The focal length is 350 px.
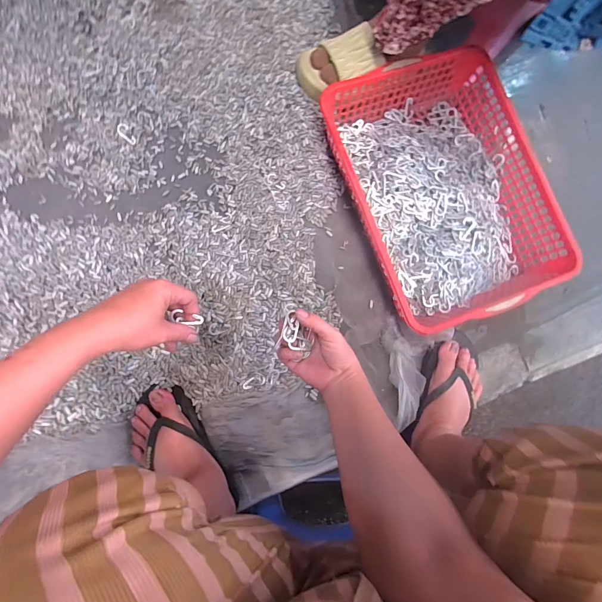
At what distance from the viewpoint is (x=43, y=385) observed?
279mm

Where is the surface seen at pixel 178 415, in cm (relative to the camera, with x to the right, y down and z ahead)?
(-18.3, 17.2, 52.1)

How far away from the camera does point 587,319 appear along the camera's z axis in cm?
61.8

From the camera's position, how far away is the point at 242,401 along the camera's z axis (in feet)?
1.729

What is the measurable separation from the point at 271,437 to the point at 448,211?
466 mm

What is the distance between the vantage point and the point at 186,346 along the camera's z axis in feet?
1.746

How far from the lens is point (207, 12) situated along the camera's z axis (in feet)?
2.035

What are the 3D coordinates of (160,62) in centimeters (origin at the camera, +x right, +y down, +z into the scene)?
(-23.8, -40.2, 58.7)

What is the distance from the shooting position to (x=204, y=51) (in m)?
0.616

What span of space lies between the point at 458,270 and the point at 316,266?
22.6 centimetres

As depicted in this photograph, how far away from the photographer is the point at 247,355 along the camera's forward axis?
53.7 centimetres

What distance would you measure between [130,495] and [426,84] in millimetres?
700

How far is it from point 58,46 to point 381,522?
0.824 metres

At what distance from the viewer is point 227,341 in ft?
1.734

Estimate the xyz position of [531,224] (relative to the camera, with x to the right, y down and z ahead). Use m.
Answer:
(0.384, -0.127, 0.579)

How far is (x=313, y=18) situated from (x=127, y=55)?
33.7 centimetres

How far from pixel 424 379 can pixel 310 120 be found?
0.472 metres

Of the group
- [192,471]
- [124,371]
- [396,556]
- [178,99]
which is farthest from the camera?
[178,99]

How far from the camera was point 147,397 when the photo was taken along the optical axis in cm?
52.9

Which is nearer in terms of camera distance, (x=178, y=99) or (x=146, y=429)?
(x=146, y=429)

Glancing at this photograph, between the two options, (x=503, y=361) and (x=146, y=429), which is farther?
(x=503, y=361)

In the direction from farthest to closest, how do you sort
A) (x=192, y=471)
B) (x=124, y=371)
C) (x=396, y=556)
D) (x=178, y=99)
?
1. (x=178, y=99)
2. (x=124, y=371)
3. (x=192, y=471)
4. (x=396, y=556)

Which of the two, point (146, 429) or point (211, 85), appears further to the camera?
point (211, 85)
